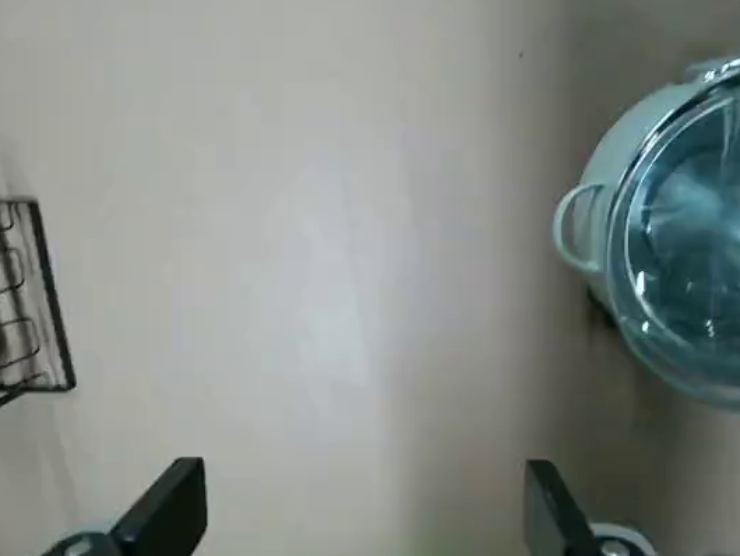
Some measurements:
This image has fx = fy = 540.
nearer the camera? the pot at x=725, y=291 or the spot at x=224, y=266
The pot at x=725, y=291
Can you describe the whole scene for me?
The camera looks down at a mostly bare, pale surface with a soft bright patch near the middle. A light-colored pot with a looped side handle and a see-through lid is partly in view on the right, and part of a black wire rack shows on the left. Two dark gripper fingers poke in along the bottom edge.
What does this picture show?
It shows a pale surface seen from above, with a light-colored pot with a clear lid at the right edge, part of a black wire rack at the left edge, and two dark gripper fingers at the bottom.
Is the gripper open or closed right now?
The gripper is open.
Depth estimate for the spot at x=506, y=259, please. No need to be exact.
About 543mm
